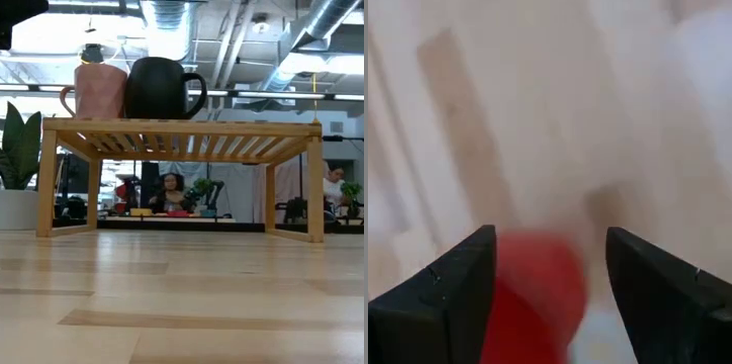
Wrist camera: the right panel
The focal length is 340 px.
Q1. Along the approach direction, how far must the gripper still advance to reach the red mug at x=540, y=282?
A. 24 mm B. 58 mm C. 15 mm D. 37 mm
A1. B

